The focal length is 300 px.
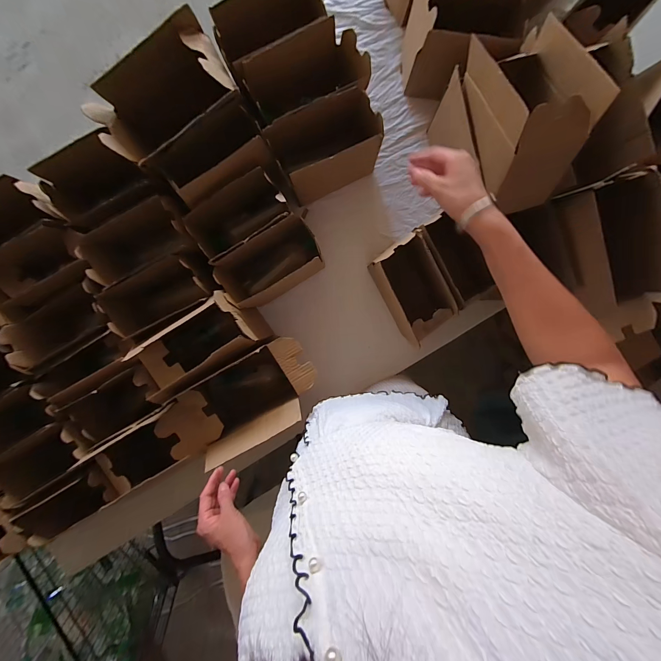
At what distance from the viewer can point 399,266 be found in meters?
0.774

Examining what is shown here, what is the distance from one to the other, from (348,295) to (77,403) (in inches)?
25.29

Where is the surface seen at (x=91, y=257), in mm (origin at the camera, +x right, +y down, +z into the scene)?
(-474, -144, 596)

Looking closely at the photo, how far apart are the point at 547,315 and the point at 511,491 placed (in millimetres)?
258

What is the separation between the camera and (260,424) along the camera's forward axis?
2.065 ft

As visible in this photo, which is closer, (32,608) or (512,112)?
(512,112)

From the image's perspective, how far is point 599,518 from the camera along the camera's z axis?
169 mm

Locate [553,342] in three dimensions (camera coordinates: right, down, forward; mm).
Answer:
(279, 15, 377)

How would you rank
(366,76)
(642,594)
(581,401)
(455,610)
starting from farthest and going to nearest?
(366,76) > (581,401) > (455,610) > (642,594)

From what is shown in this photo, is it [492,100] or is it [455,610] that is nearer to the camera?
[455,610]

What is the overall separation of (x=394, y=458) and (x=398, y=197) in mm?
655

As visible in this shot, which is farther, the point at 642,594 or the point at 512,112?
the point at 512,112

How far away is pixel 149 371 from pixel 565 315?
0.727 m

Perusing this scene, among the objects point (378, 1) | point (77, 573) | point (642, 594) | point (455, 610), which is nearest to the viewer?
point (642, 594)

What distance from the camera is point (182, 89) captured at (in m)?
0.564

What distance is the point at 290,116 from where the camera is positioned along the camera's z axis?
0.558m

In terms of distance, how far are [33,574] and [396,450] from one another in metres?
1.340

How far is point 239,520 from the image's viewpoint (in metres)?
0.488

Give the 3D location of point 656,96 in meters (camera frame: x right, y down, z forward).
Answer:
(0.584, -0.420, 0.540)

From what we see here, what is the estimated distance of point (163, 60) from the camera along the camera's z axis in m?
0.526

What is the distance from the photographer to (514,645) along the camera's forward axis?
5.68 inches

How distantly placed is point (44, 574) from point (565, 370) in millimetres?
1489

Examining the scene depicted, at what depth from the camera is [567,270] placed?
0.572 m
